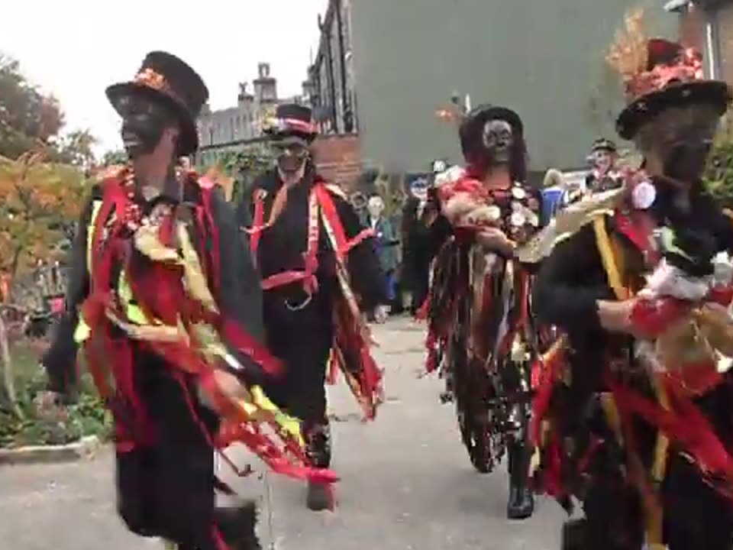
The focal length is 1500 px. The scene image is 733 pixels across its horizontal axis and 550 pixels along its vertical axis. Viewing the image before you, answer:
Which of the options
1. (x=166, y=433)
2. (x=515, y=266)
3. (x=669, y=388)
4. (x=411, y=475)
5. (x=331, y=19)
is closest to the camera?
(x=669, y=388)

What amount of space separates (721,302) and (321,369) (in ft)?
14.2

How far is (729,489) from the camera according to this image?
4079 millimetres

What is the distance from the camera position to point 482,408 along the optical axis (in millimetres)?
7854

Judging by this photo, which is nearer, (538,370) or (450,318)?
(538,370)

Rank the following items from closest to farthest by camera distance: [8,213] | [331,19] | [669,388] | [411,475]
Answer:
[669,388] < [411,475] < [8,213] < [331,19]

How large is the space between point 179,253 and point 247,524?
987 millimetres

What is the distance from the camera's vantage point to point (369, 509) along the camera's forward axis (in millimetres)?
8033

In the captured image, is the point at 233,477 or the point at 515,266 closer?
the point at 515,266

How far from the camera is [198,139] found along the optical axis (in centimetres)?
532

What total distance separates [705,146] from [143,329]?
189 cm

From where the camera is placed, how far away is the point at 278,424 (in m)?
5.13

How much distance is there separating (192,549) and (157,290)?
885 mm

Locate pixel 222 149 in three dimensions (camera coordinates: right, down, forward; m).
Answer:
(-2.51, -2.19, 26.14)

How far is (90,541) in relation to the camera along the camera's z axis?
303 inches

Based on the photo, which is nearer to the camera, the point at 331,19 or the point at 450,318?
the point at 450,318

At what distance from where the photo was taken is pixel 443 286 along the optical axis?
807cm

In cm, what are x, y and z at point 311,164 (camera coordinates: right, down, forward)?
(-31, -62, 837)

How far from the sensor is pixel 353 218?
8.27 m

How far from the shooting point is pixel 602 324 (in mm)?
4000

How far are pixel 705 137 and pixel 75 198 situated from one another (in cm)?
715

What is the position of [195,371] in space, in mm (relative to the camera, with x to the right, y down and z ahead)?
(-555, 313, 4845)

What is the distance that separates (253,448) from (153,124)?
1160 millimetres
